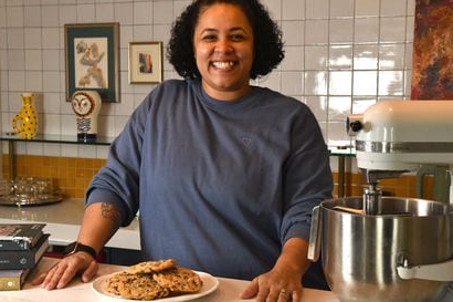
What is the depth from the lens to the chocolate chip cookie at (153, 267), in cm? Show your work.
Edge pixels: (124, 271), (176, 263)
Real size parallel to the image plane: about 9.8 cm
Size in pixels = sqrt((176 - 124)^2 + (271 - 263)^2) = 53 px
Focal length: about 630 px
Depth = focal length * real size / size in pixels = 630 * 9.8 / 53 = 116.5 cm
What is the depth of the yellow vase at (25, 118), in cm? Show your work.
Edge pixels: (25, 92), (25, 139)
Real size parallel to the image plane: about 24.1 cm
Size in pixels = 139 - 92 = 47 px
Depth = focal length * real size / size in pixels = 630 * 24.1 / 47 = 323.0 cm
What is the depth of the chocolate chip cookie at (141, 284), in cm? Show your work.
Edge pixels: (104, 286), (169, 291)
Real size parallel to the image plane: about 11.8 cm
Size in pixels = sqrt((169 - 104)^2 + (291 - 286)^2) = 65 px
Depth = focal length * real size / size in pixels = 630 * 11.8 / 65 = 114.4 cm
